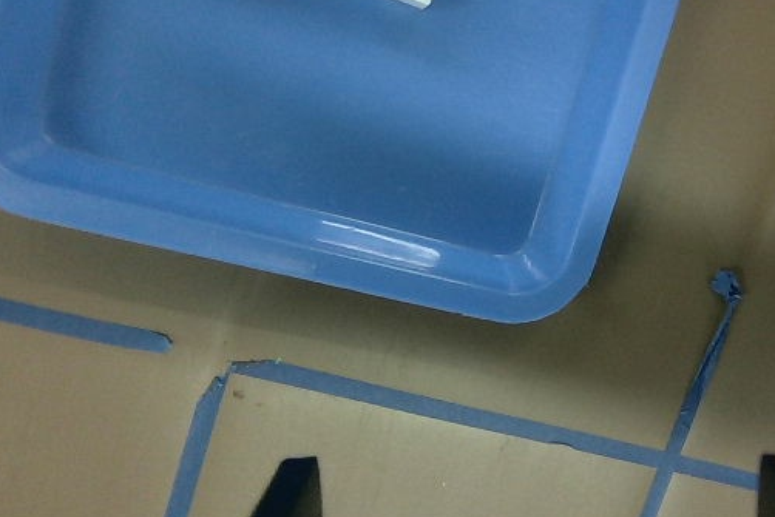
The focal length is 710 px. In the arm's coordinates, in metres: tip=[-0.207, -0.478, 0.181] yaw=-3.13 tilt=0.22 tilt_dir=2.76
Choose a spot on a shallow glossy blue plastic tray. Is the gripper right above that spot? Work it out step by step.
Shallow glossy blue plastic tray: at (203, 96)
Spot straight below the gripper: (441, 275)
Offset right in the image ~ -0.096 m
Offset up in the image ~ 0.077 m
Image right, in the arm's axes = (cos(yaw), sin(yaw)) = (cos(-3.13), sin(-3.13)) = (-1.000, -0.012)
Image up, in the arm's axes = (-sin(yaw), cos(yaw)) = (0.012, -1.000)
Move = offset right * image right + offset up * image up = -0.096 * (-1.000, -0.012) + 0.077 * (0.012, -1.000) = (0.097, -0.076) m
New position = tip + move = (-0.207, -0.478) + (0.097, -0.076) = (-0.110, -0.554) m
Length of the move = sqrt(0.097**2 + (-0.076)**2) = 0.123 m
Lined up (within 0.02 m)? 0.123 >= 0.02, so no
